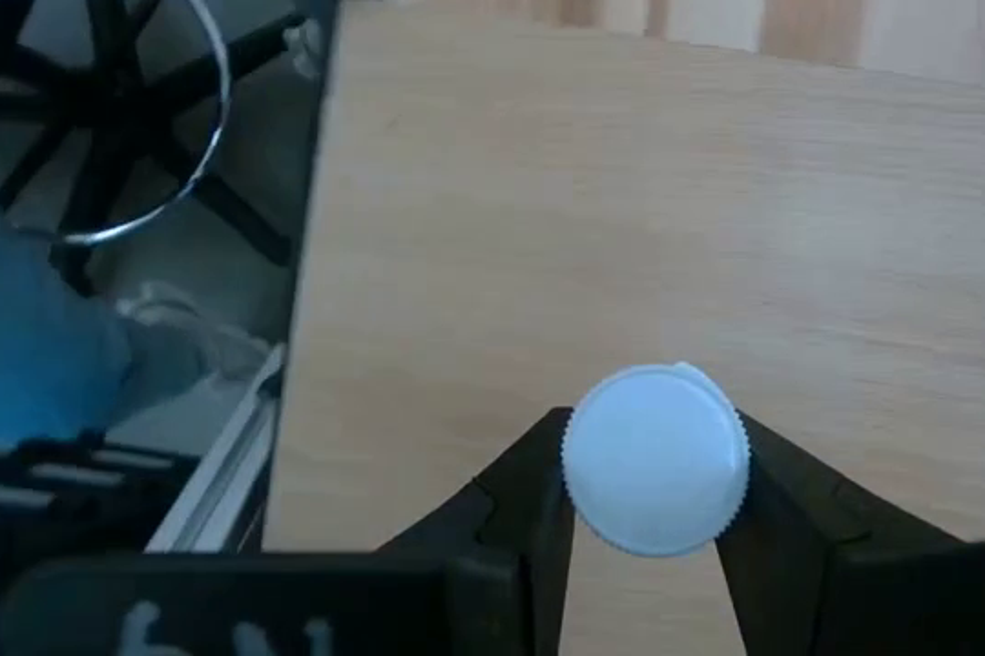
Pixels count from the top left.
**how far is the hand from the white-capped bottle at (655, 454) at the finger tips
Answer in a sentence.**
From the end effector fingertips to the white-capped bottle at (655, 454) it is 2.7 cm.

